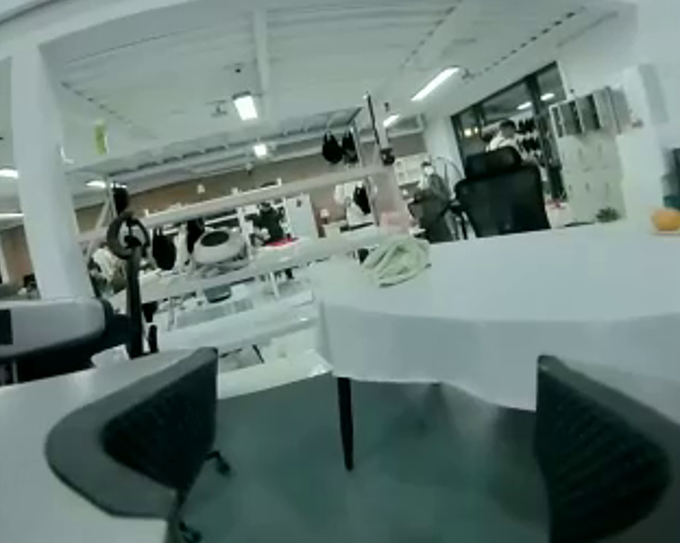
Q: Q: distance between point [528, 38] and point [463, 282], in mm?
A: I get 4475 millimeters.
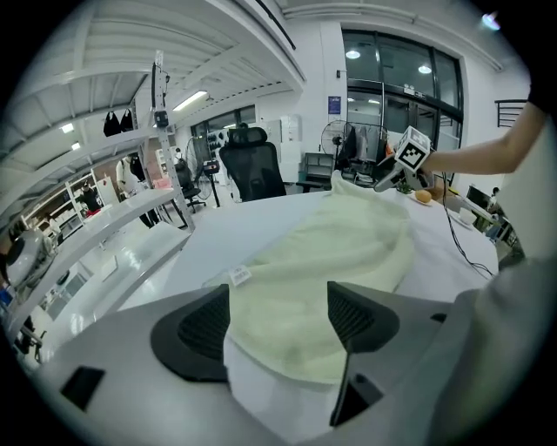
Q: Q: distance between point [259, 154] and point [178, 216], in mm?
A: I get 2655 millimeters.
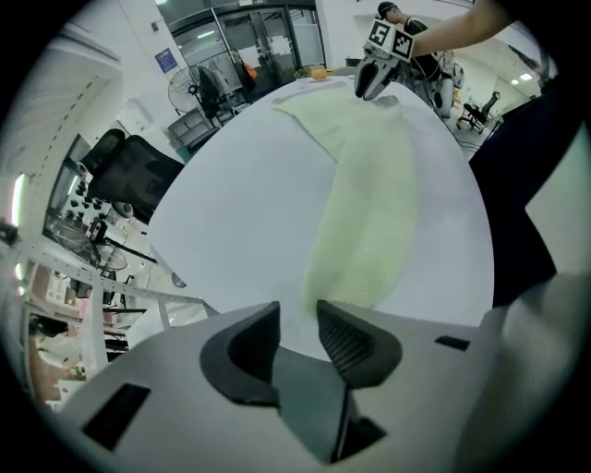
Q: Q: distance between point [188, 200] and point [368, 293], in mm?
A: I get 324 millimeters.
